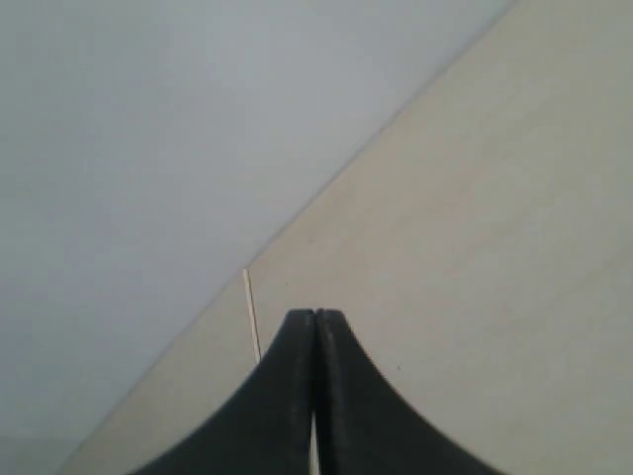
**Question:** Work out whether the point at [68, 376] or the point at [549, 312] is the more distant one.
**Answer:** The point at [68, 376].

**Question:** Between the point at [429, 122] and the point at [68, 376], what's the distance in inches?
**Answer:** Approx. 27.6 inches.

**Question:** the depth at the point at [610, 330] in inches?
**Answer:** Approx. 12.5 inches.

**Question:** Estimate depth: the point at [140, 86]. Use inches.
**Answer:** Approx. 18.6 inches.

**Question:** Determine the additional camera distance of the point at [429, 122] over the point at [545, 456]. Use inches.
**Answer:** Approx. 7.9 inches.

